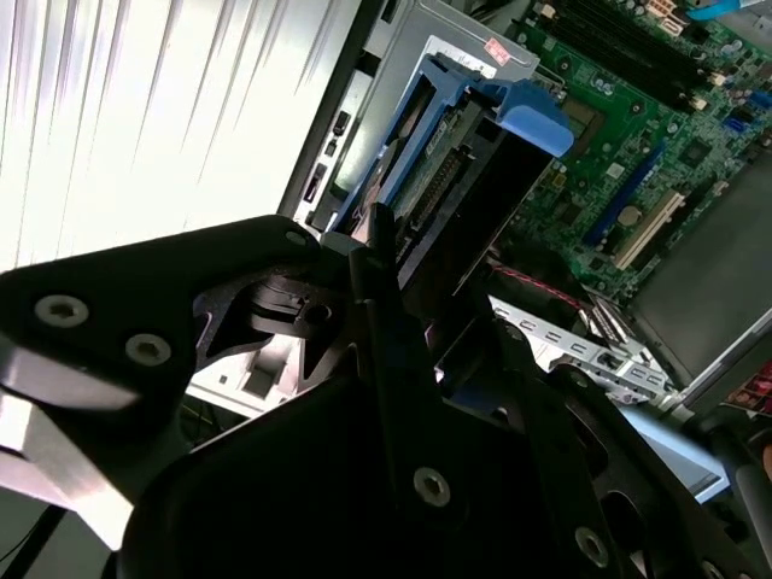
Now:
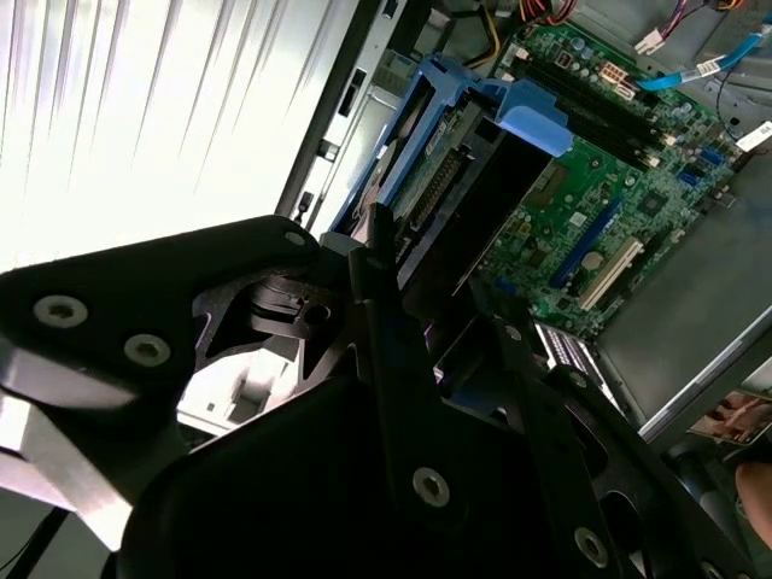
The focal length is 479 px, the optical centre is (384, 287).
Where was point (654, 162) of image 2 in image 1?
[701, 104]
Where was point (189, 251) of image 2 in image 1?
on the gripper
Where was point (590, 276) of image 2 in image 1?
[626, 234]
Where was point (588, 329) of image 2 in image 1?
[621, 292]
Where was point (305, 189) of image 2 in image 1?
[342, 109]
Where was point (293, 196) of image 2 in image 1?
[328, 116]
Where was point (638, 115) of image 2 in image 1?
[684, 53]
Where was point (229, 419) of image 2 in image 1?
[243, 389]
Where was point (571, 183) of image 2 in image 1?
[609, 131]
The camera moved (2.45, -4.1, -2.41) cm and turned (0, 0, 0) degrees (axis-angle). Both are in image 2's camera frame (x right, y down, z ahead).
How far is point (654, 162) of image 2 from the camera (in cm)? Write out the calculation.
Match in image 1: (701, 104)
Lens distortion: small
Corrected for the turn = (701, 104) rotated by (0, 0, 0) degrees = (701, 104)
Disparity in y = 104 − 162 = -58 px
Pixels from centre = 104 − 287 = -183 px
Depth = (focal length × move down − pixels from centre × move ahead) / disparity = (479 × (-4.1) − (-183) × (-2.41)) / (-58) = (-1963.9 − 441.03) / (-58) = -2404.93 / (-58) = 41.5 cm
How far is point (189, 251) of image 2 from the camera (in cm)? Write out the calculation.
Match in image 1: it moves with the camera, so can't triangulate
Depth ≈ 8.9 cm
